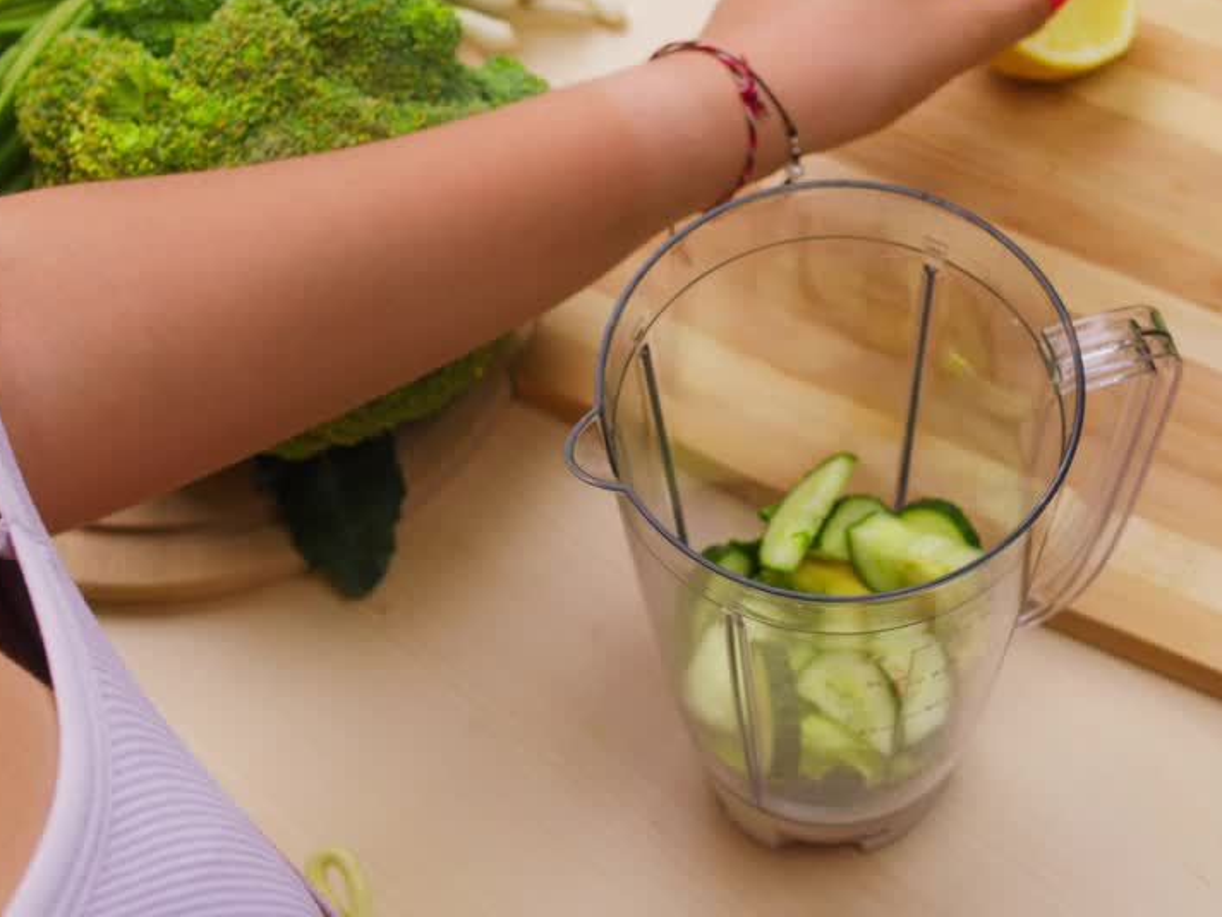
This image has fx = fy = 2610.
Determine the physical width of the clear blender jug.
15.7 cm
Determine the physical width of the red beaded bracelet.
5.1 cm
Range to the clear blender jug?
78.1 cm
